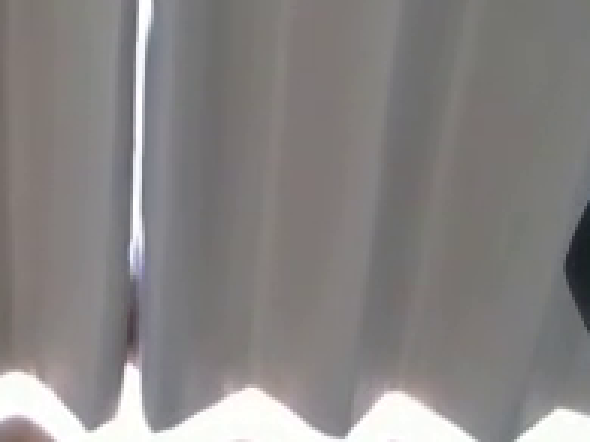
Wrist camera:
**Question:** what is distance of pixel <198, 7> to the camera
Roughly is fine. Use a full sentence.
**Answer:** Relative to the camera, pixel <198, 7> sits at a depth of 82 centimeters.

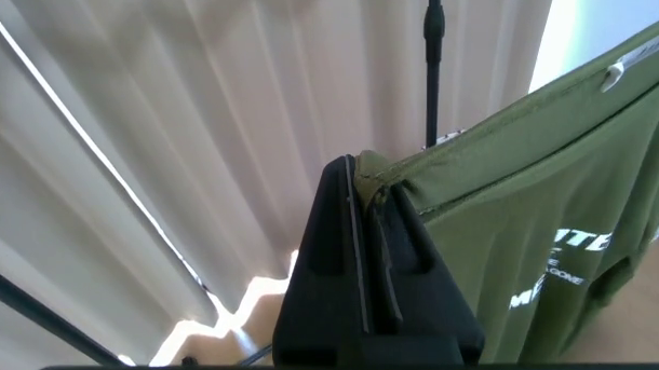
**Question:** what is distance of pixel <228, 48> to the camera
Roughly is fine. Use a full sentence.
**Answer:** Relative to the camera, pixel <228, 48> sits at a depth of 72 centimeters.

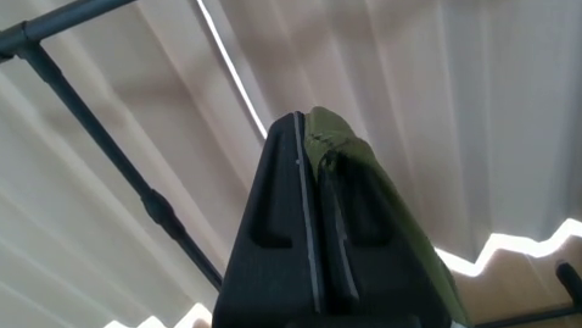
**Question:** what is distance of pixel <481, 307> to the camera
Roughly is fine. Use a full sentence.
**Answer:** Relative to the camera, pixel <481, 307> sits at a depth of 113 centimeters.

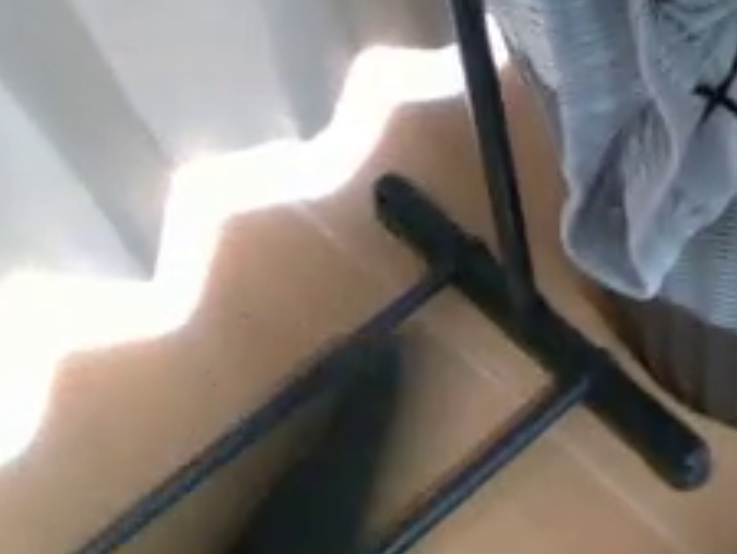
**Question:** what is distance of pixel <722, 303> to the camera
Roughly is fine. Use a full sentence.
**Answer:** Relative to the camera, pixel <722, 303> sits at a depth of 65 centimeters.

